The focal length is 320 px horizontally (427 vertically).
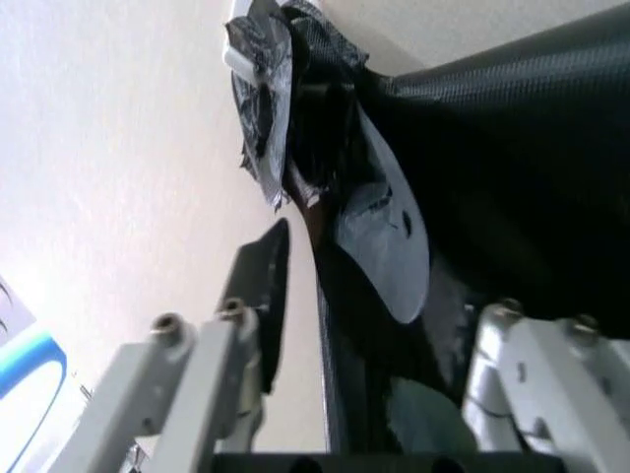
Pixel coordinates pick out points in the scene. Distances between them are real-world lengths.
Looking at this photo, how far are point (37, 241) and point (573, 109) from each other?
0.59 m

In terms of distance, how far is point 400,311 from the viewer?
0.12 m

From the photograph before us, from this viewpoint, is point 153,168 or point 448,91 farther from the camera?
point 153,168

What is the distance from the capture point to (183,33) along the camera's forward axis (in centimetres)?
19.7

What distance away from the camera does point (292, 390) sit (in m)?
0.27

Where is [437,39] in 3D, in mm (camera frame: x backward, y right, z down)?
(-130, 52, -61)

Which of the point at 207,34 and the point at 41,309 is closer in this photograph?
the point at 207,34

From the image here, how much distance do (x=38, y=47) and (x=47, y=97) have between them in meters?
0.04

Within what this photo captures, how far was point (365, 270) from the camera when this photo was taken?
130 mm

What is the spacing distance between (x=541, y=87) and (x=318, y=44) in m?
0.07

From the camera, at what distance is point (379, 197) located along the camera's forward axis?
0.398 feet

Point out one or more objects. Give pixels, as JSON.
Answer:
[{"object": "black bag", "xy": [491, 177]}]

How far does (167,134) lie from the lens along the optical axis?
0.777 feet

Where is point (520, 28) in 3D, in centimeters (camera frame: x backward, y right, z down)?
(-11.6, 7.7, -5.8)

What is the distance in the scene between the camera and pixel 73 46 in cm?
25.8

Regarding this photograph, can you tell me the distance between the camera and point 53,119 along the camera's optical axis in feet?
1.03

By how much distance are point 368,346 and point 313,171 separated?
0.06m

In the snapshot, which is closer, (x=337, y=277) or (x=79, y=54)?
(x=337, y=277)
